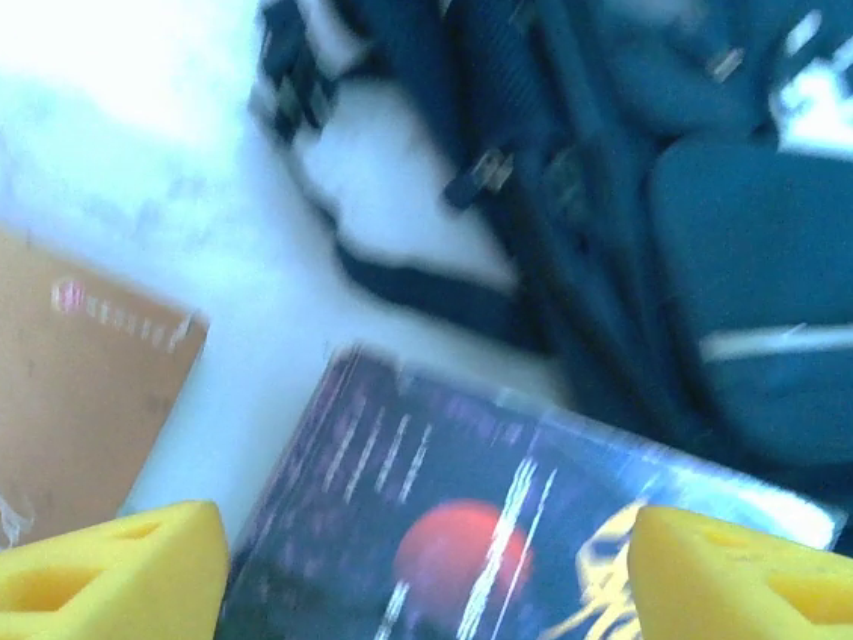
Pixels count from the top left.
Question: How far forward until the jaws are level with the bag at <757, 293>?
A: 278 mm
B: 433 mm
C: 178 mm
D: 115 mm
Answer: C

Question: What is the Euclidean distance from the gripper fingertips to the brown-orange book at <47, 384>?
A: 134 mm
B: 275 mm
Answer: A

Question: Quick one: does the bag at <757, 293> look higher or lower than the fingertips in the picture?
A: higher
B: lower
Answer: A

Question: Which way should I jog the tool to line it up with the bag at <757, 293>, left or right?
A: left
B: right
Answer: B

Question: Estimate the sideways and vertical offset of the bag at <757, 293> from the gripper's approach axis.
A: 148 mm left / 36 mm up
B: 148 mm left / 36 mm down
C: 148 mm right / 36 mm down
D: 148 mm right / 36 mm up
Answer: C

